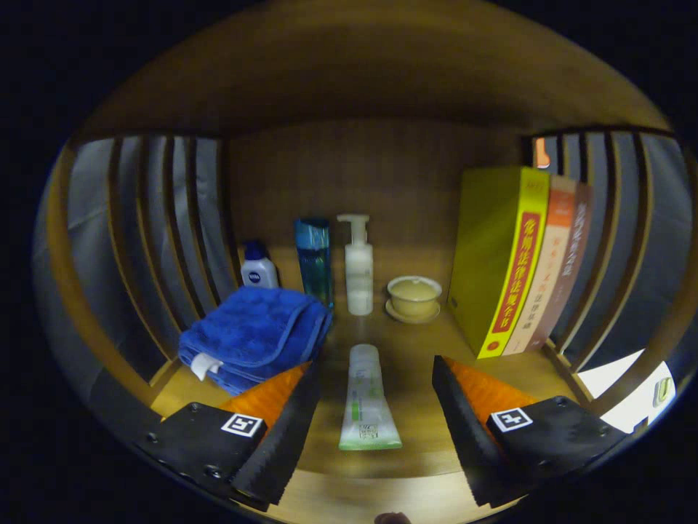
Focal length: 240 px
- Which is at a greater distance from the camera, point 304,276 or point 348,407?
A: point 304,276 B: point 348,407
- A
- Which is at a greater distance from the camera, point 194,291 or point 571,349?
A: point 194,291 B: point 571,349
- A
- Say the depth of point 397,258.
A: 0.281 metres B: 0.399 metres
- B
